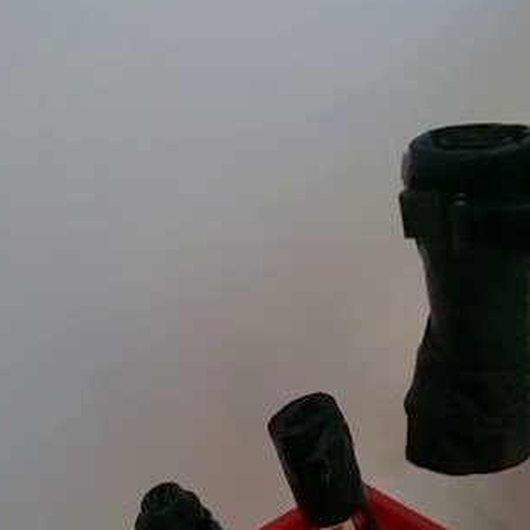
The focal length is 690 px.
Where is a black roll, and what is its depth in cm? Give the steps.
Location: (309, 430)
Endpoints: (307, 525), (368, 502)
Size in pixels = sqrt((368 - 307)**2 + (525 - 502)**2) = 65 px
Actual size ~ 4.0 cm
Depth = focal length * actual size / size in pixels = 690 * 4.0 / 65 = 42.5 cm
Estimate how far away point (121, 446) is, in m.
0.514
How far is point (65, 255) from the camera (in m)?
0.471
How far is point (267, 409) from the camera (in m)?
0.571
